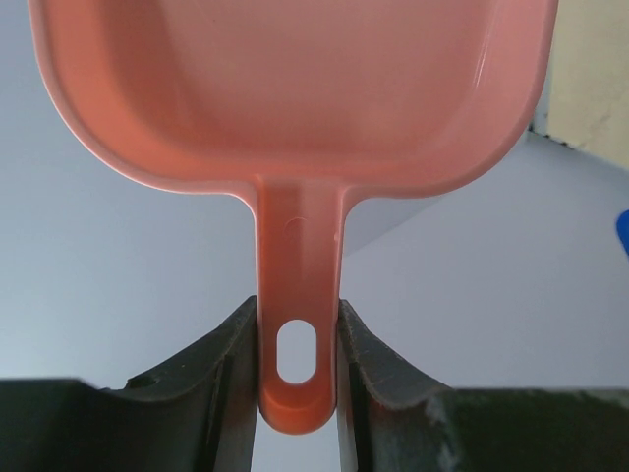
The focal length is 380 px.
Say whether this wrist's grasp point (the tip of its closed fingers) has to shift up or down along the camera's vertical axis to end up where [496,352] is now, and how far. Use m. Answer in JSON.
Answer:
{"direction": "down", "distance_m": 0.099}

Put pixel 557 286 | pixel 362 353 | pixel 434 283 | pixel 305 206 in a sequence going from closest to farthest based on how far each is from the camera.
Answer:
pixel 362 353
pixel 305 206
pixel 557 286
pixel 434 283

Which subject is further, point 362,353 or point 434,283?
point 434,283

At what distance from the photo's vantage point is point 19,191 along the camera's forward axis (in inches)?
21.25

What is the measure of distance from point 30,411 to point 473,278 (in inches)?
19.77

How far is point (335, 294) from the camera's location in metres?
0.123

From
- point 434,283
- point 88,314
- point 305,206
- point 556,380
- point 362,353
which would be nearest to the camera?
point 362,353

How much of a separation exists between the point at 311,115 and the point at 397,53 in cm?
3.7

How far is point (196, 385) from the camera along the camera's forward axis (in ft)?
0.214

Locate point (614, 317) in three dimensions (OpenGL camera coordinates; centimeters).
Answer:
(30.9, -8.2, -39.8)

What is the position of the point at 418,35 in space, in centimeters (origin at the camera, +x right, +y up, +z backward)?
(3.4, 7.1, -13.3)

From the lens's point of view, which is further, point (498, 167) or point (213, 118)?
point (498, 167)

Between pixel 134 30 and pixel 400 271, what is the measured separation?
0.450 meters

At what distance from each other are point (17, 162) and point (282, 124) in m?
0.579

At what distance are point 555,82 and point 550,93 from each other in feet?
0.070

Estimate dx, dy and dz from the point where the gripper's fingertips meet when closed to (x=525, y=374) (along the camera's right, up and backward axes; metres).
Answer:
(0.219, -0.115, -0.244)

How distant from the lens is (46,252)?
0.552 meters

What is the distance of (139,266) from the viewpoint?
0.565m

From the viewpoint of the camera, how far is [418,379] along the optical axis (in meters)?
0.073

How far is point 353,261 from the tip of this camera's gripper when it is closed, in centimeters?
42.3

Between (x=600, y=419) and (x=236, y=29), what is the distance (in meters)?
0.142

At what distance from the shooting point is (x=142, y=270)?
22.26 inches

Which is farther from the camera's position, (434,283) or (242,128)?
(434,283)

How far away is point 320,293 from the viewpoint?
0.123 metres

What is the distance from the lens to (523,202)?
0.532 meters

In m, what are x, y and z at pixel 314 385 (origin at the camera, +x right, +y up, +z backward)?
(-0.002, -0.048, -0.126)

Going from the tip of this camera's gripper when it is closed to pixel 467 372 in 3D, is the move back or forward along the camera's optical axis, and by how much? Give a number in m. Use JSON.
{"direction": "forward", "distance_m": 0.264}
